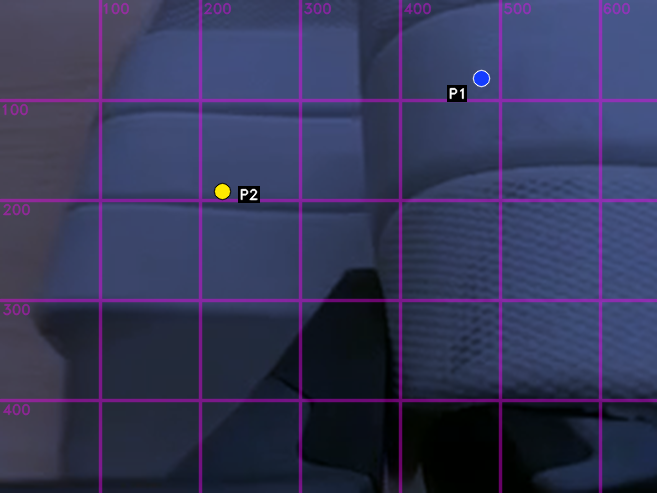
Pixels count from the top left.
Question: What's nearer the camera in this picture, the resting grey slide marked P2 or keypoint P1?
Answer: keypoint P1

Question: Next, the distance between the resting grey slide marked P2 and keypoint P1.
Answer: ~0.108 meters

